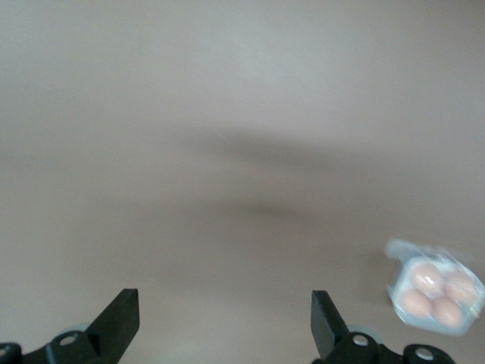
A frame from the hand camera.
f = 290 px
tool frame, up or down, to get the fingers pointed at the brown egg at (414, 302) down
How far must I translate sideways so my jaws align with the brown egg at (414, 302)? 26 cm to the right
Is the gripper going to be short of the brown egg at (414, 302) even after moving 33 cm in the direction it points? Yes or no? no
